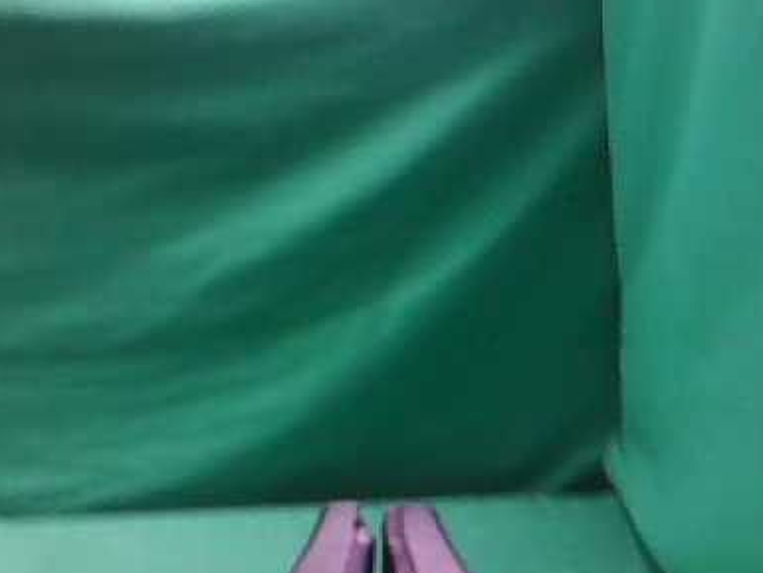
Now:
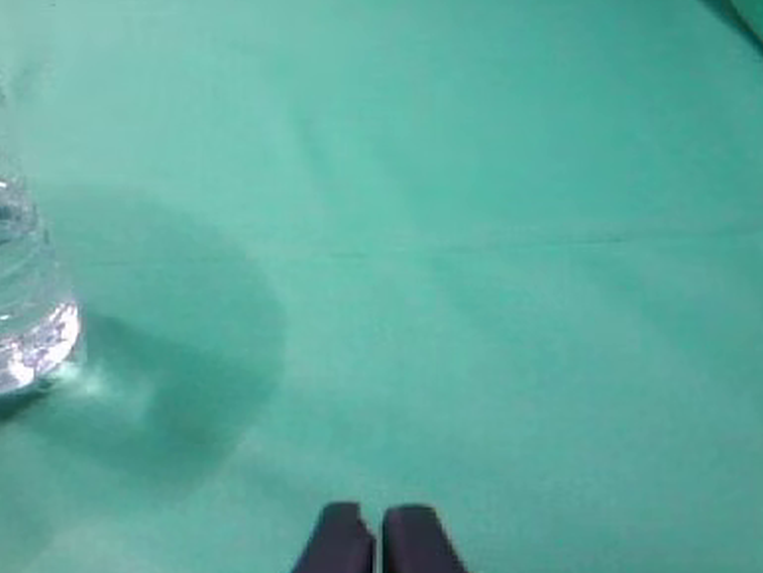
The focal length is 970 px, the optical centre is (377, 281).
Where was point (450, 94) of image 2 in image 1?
out of view
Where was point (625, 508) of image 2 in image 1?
out of view
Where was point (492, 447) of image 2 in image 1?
out of view
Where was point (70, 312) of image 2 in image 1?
out of view
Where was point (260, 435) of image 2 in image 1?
out of view
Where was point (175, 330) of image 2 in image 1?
out of view
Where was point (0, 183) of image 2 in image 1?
out of view
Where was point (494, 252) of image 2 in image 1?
out of view
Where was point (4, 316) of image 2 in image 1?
out of view
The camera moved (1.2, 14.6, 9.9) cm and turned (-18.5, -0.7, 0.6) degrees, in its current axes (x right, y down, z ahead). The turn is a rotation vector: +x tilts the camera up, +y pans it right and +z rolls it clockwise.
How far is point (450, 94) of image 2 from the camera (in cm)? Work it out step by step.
Match in image 1: out of view, so can't triangulate
Depth ≈ 46.7 cm
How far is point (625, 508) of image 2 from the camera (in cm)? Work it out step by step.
Match in image 1: out of view, so can't triangulate
Depth ≈ 26.6 cm
